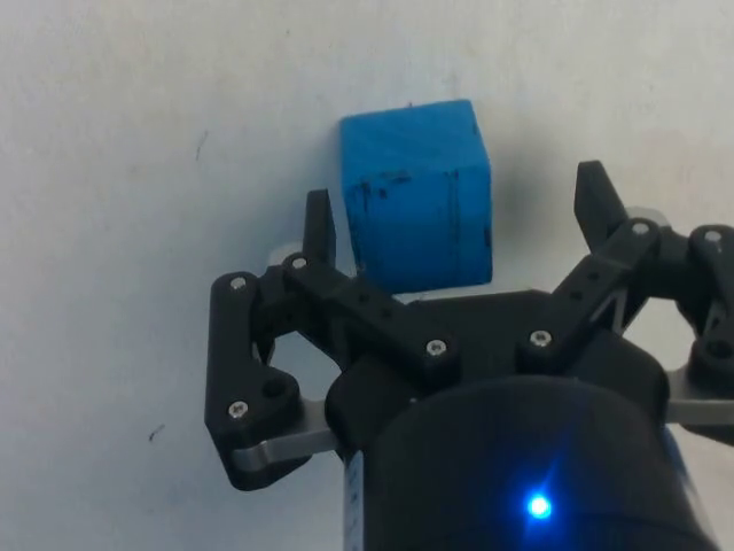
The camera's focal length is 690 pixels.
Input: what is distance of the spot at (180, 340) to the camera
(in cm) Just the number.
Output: 33.2
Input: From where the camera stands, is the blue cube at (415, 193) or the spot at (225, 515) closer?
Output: blue cube at (415, 193)
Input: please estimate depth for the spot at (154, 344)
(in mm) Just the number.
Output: 333
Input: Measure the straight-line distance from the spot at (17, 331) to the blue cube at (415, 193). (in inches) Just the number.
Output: 8.2
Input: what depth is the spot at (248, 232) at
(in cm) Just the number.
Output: 29.5
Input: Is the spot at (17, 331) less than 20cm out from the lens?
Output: No.
